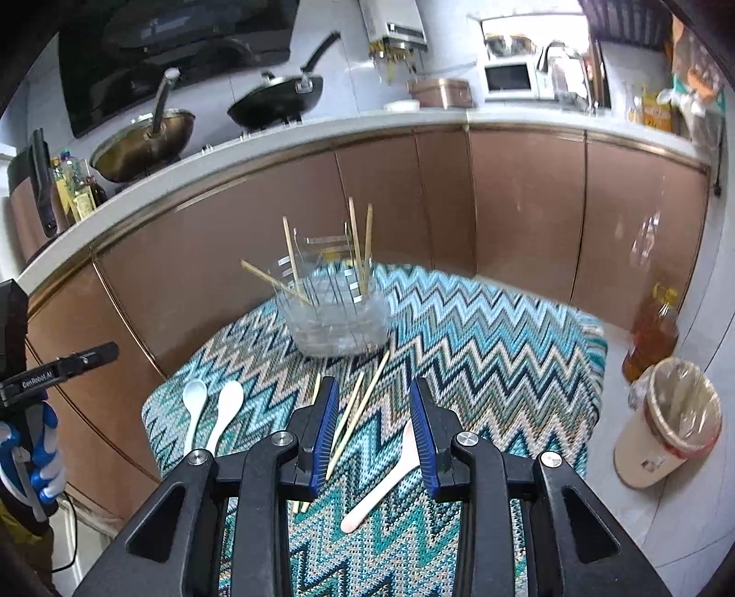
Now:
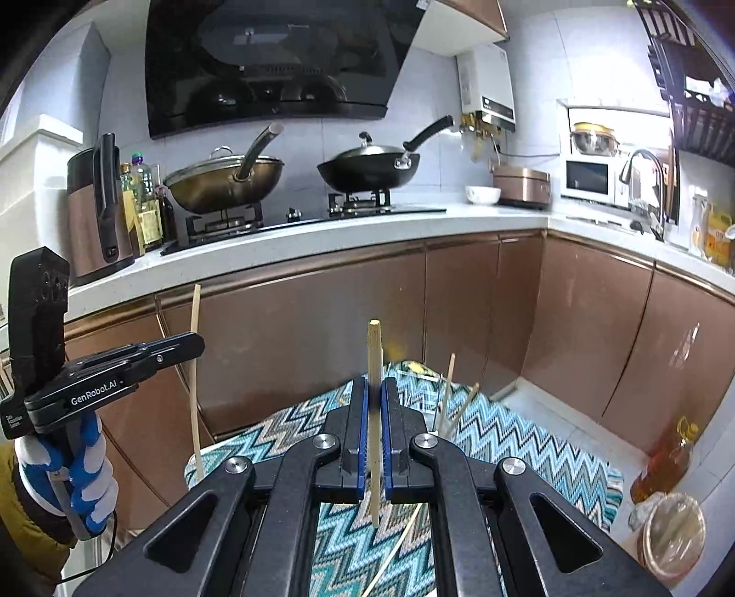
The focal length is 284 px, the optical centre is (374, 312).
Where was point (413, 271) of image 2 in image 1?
[325, 170]
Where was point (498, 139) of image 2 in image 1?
[412, 61]
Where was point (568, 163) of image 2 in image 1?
[487, 70]
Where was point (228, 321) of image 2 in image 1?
[156, 251]
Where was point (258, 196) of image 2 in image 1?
[176, 150]
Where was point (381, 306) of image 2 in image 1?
[300, 212]
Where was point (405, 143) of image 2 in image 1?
[302, 68]
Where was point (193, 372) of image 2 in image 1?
moved
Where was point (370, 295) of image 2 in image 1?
[286, 198]
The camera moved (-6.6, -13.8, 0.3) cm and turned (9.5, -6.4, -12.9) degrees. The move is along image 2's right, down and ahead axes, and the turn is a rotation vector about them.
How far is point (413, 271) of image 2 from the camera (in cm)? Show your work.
Same point in image 1: (325, 170)
Lens distortion: too large to triangulate
Depth ≈ 62.6 cm
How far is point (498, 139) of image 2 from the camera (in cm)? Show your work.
Same point in image 1: (412, 61)
Lens distortion: too large to triangulate
Depth ≈ 132.5 cm
